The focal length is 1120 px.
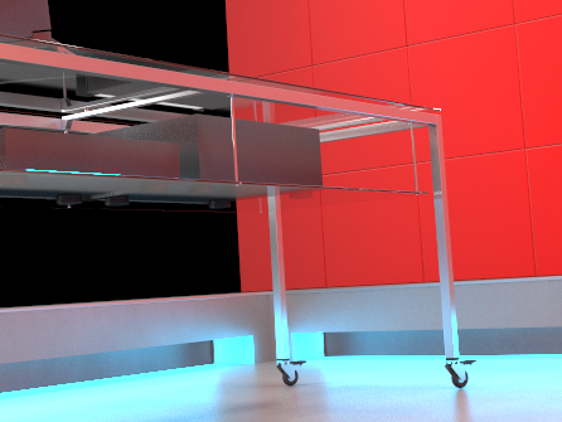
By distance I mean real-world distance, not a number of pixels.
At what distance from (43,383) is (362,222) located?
1783mm

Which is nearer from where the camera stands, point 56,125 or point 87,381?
point 56,125

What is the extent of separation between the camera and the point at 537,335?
12.1 ft

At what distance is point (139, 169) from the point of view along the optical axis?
2157mm

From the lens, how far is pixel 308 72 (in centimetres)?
505

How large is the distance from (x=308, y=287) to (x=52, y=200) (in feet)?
9.24

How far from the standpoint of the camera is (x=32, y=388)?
3.50 meters

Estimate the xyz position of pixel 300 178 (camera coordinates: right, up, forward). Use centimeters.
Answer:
(4, 8, 257)

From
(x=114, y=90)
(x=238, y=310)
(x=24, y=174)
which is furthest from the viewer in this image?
(x=238, y=310)

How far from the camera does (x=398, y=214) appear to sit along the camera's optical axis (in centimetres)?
474

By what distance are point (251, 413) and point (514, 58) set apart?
7.97 feet

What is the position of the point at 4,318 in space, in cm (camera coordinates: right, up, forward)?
(-79, -30, 319)

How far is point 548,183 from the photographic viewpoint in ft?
14.2

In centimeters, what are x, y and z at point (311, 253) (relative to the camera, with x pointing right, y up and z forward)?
(14, -19, 502)

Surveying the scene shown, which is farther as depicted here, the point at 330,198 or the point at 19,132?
the point at 330,198

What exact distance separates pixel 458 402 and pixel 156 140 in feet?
2.84

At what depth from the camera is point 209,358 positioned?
4159 mm

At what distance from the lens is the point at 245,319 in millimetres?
4030

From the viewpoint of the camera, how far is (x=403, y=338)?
4017 mm

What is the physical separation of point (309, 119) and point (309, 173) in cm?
25

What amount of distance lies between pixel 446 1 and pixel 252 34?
1.04m

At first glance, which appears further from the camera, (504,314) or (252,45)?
(252,45)

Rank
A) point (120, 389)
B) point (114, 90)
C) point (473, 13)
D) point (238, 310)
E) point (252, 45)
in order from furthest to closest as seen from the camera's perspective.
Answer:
1. point (252, 45)
2. point (473, 13)
3. point (238, 310)
4. point (120, 389)
5. point (114, 90)
